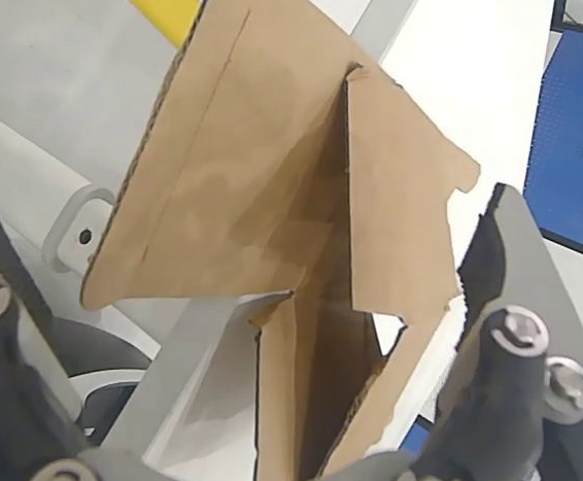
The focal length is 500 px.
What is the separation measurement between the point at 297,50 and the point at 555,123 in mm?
3972

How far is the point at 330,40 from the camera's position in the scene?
120 millimetres

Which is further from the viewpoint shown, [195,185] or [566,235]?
[566,235]

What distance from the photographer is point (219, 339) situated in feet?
0.493

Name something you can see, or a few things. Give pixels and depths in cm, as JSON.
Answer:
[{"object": "carton", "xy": [253, 132], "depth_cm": 11.3}]

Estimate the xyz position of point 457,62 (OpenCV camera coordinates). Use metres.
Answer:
(0.073, -0.077, 0.211)

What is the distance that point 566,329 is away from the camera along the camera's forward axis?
3.78 inches

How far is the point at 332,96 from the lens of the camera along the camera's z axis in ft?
0.415

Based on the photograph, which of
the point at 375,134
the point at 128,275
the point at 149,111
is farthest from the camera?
the point at 149,111

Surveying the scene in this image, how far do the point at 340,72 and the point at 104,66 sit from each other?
0.730 m

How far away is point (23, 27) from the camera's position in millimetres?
608

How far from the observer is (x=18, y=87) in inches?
25.25

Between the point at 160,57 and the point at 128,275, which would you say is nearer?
the point at 128,275

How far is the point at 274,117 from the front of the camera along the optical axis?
11.6 cm

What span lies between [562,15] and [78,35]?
3.986m

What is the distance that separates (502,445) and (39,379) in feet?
0.225

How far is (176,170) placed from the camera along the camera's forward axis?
10.4 cm

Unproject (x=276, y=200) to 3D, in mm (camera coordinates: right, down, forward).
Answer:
(-4, -10, 127)
